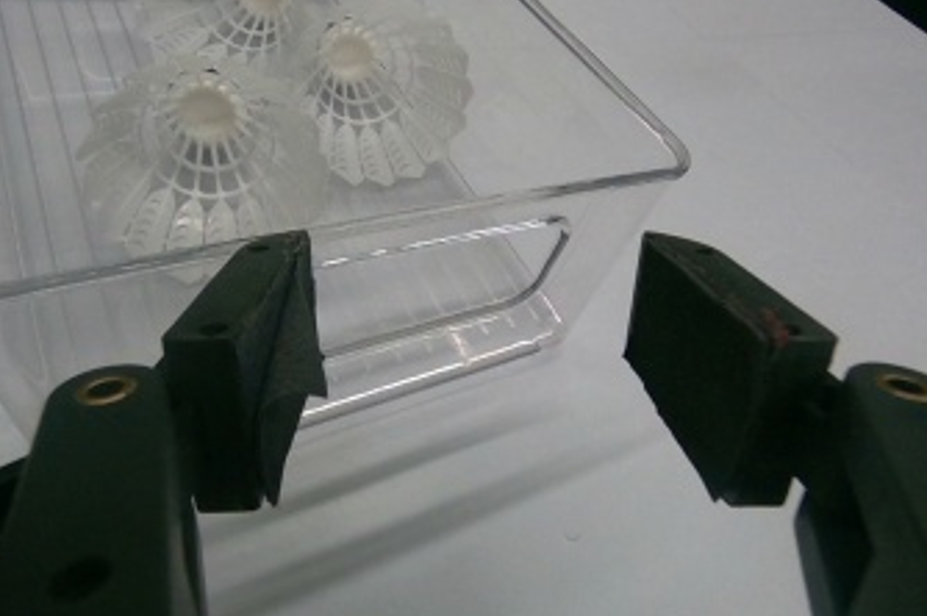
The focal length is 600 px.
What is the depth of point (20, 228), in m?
0.179
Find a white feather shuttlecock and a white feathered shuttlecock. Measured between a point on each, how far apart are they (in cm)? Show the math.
White feather shuttlecock: at (384, 59), depth: about 23.4 cm
White feathered shuttlecock: at (226, 20), depth: about 25.0 cm
Difference across the image: about 7.2 cm
Depth difference = 25.0 - 23.4 = 1.6 cm
Straight-line distance = sqrt(difference across the image^2 + depth difference^2) = sqrt(7.2^2 + 1.6^2) = 7.4 cm
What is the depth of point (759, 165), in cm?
31.3
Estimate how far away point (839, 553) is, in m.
0.067
